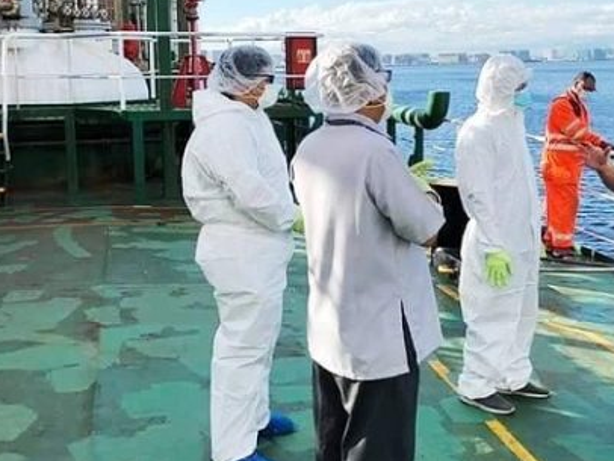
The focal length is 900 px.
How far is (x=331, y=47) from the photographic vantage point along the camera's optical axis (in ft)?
8.87

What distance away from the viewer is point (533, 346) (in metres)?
5.14

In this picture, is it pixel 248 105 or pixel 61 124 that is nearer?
pixel 248 105

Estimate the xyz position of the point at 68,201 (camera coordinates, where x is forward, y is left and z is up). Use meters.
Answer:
(10.22, 2.60, 0.33)

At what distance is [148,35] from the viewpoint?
9.76m

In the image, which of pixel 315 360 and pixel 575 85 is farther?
pixel 575 85

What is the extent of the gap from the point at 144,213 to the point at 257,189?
20.8 ft

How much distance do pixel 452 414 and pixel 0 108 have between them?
821 centimetres

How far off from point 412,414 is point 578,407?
1.83 meters

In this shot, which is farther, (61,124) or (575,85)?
(61,124)

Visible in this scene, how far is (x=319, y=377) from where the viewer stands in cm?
284

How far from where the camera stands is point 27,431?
13.5 ft

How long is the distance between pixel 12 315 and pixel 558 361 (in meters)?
3.39

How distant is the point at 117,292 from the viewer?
642 cm

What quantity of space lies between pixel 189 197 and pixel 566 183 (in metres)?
4.80

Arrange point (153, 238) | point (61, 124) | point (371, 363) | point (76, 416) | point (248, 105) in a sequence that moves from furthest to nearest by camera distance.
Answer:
1. point (61, 124)
2. point (153, 238)
3. point (76, 416)
4. point (248, 105)
5. point (371, 363)

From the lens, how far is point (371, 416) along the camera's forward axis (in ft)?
8.76

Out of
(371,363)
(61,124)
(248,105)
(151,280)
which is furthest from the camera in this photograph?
(61,124)

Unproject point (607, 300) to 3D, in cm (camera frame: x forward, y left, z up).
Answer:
(609, -207, -49)

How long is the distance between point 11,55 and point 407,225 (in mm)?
10106

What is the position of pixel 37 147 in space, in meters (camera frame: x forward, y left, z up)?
(11.07, 3.19, 1.00)

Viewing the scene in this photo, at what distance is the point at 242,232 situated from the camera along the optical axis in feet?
11.3

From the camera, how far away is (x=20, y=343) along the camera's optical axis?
535 centimetres
